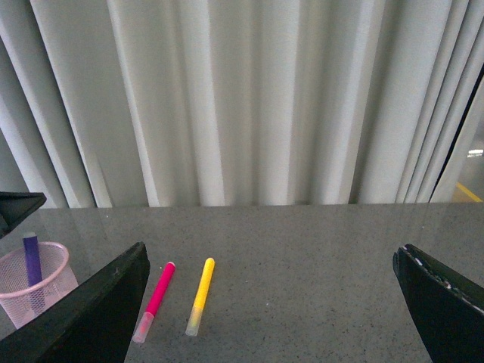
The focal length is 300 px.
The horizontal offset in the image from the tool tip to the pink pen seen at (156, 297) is 0.131 m to the left.
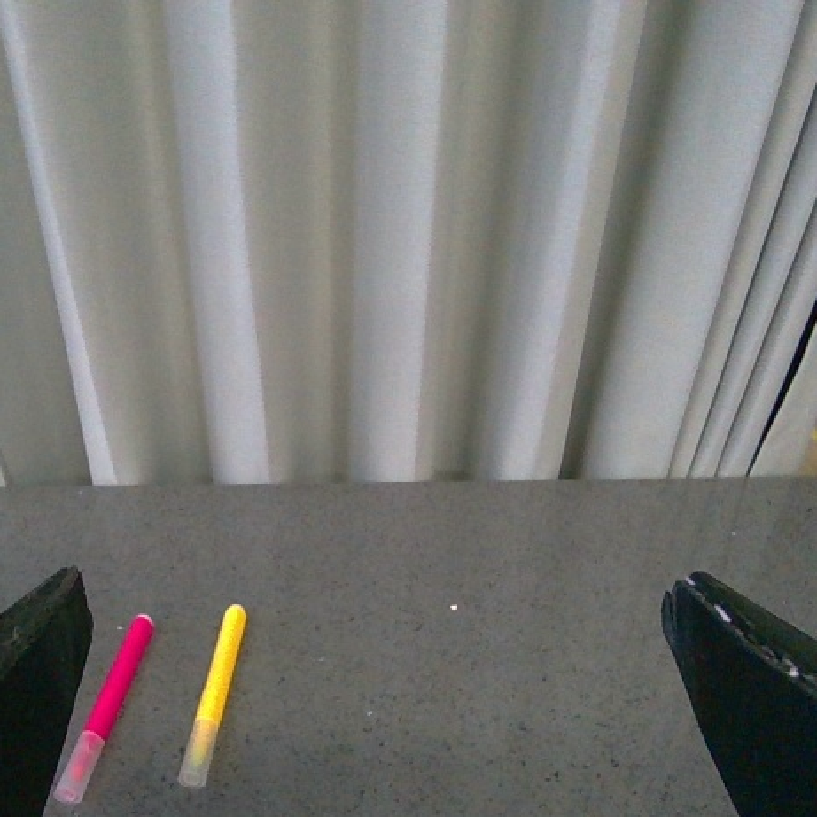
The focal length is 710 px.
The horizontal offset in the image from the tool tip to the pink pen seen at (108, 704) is 0.129 m to the left.
